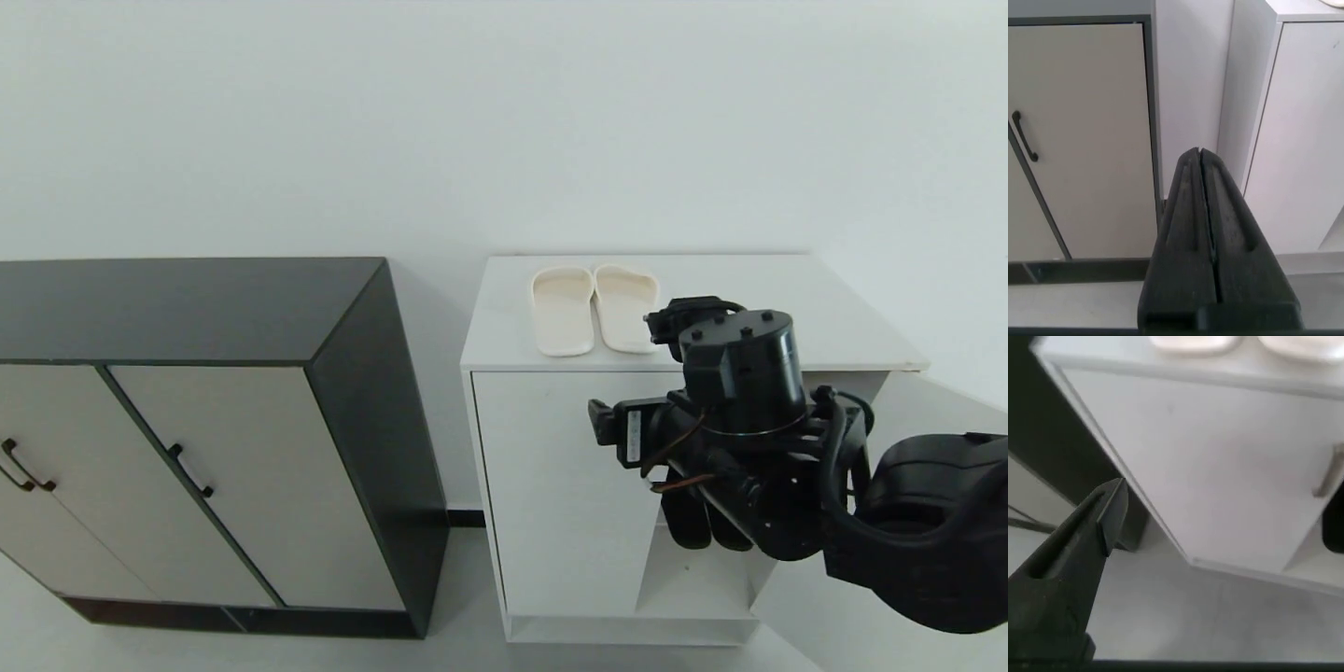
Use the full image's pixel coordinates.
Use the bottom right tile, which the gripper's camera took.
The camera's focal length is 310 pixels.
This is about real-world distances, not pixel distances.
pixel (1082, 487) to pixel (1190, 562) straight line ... 41 cm
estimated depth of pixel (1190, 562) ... 97 cm
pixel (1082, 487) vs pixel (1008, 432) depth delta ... 20 cm
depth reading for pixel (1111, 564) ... 102 cm
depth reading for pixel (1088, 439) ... 73 cm
